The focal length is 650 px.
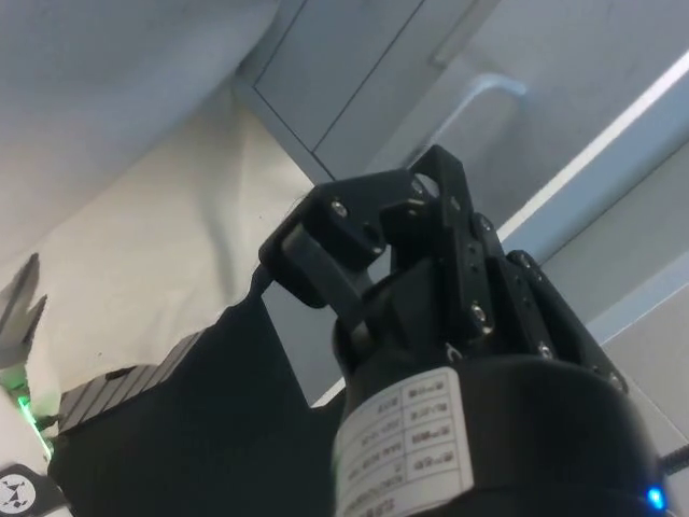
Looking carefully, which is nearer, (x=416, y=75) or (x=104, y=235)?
(x=416, y=75)

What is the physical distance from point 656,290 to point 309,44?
0.982 ft

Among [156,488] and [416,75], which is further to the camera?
[156,488]

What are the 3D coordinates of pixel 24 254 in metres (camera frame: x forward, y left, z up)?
(0.528, 0.258, 0.012)

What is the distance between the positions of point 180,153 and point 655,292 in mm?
397

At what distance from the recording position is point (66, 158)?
47.0 centimetres

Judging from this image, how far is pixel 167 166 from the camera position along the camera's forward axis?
0.585 metres

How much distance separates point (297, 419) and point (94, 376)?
42.8 cm

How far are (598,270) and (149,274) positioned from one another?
50.2 centimetres

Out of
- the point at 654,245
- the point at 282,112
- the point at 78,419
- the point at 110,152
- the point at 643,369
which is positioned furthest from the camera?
the point at 643,369

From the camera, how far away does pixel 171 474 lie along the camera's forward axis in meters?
1.104

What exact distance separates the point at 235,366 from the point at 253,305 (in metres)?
0.138

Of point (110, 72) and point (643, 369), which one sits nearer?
point (110, 72)

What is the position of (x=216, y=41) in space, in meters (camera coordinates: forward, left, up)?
(0.476, 0.094, 0.165)

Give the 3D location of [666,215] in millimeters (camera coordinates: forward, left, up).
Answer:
(395, -192, 32)

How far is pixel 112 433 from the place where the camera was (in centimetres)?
109.7

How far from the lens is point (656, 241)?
400 millimetres

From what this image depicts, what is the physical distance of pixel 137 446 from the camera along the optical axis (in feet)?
3.635

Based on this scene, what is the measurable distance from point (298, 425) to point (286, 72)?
82.2cm

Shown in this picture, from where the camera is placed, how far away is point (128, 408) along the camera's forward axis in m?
1.124

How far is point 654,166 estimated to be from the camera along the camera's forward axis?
1.338ft

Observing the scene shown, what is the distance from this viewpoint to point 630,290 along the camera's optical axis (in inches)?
15.92

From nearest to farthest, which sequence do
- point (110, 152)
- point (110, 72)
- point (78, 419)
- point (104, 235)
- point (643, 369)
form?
point (110, 72) → point (110, 152) → point (104, 235) → point (78, 419) → point (643, 369)
